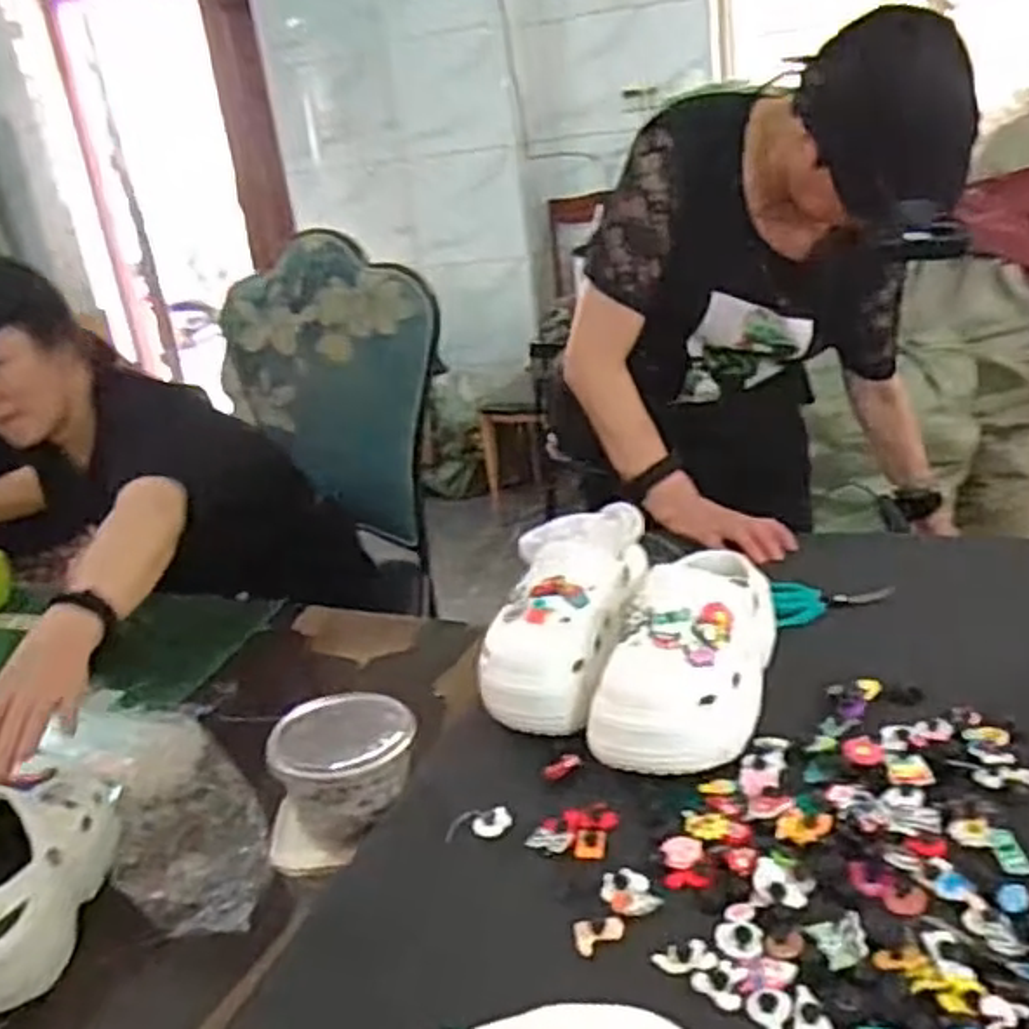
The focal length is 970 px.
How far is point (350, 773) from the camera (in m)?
0.74
